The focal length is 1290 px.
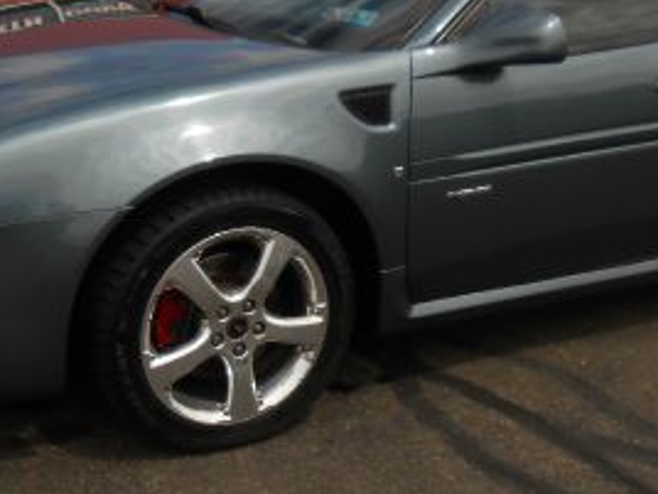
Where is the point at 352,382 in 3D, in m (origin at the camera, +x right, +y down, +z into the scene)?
(0.07, 0.41, 3.94)

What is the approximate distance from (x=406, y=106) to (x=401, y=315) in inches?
23.9

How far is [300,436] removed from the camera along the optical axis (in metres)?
3.59

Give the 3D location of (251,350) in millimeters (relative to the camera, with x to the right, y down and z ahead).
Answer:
(-204, 271, 3431)

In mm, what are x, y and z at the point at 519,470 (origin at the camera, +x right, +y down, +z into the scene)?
(502, 587, 3412)

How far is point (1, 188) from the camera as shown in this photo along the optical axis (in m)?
3.09

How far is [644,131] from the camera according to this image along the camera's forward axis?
3909 mm

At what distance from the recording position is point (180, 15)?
4.11 meters

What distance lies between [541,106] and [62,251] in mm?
1444

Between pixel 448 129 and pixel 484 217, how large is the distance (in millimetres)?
298

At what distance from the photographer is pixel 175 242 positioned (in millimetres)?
3256

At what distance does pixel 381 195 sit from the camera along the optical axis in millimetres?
3514

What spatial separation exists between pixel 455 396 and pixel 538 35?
1096 mm

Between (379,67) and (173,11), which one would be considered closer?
(379,67)

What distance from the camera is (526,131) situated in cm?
369

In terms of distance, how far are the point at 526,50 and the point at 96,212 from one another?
126cm

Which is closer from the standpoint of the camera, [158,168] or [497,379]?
[158,168]

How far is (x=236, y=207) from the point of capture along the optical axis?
10.8 feet

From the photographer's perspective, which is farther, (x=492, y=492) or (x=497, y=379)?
(x=497, y=379)

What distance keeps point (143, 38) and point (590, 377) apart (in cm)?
171

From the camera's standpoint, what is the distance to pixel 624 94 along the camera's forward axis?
385 cm
